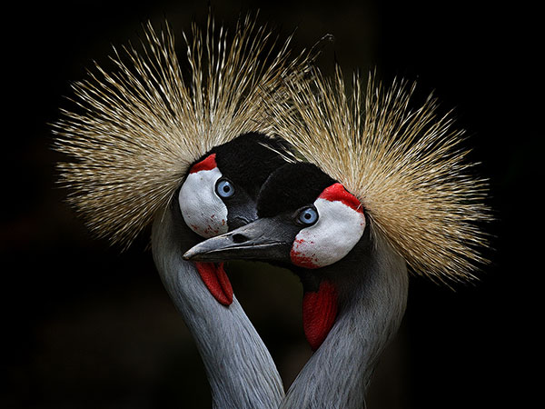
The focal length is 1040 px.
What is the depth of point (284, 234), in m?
0.565
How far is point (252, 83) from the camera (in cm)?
64.9
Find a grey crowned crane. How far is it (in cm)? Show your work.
Position in the image: (361, 223)
Endpoints: (315, 408), (394, 84)
Apparent span = sqrt((394 - 315)^2 + (408 - 84)^2) = 333 px
True span: about 18.5 cm
Depth = focal length * true span / apparent span = 1040 * 18.5 / 333 = 57.8 cm
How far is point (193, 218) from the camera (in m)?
0.610
